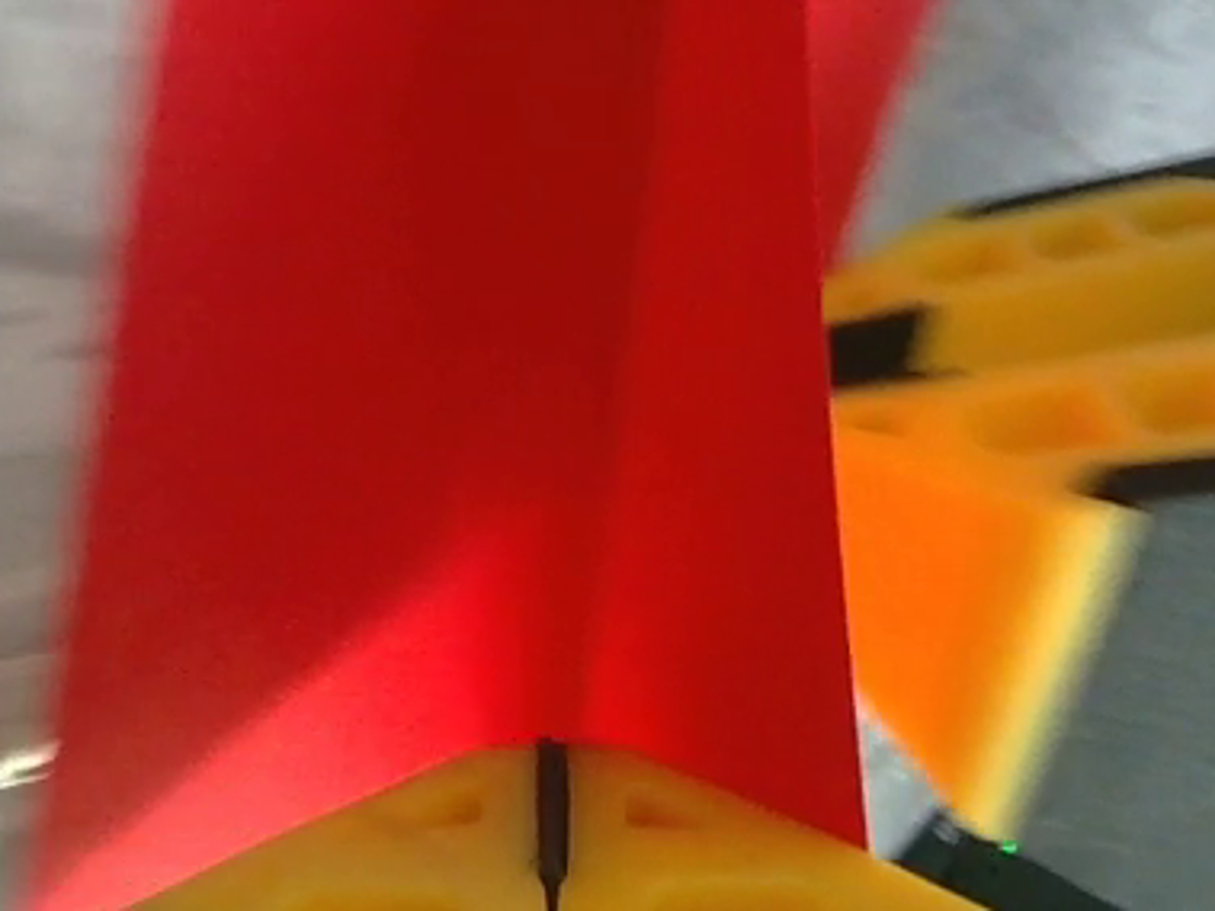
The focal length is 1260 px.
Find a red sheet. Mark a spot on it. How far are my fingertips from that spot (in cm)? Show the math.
Where the fingertips would meet: at (549, 821), depth ≈ 9.3 cm
Red sheet: at (463, 473), depth ≈ 9.7 cm
Forward = object depth - fingertip depth = 9.7 - 9.3 = 0.4 cm
Right of the fingertips ≈ -0.7 cm
Down from the fingertips ≈ -2.5 cm
Total distance = √(forward² + right² + down²) = √(0.4² + (-0.7)² + (-2.5)²) = 2.6 cm
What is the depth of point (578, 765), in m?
0.086
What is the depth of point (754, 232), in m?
0.088
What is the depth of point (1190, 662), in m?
0.098
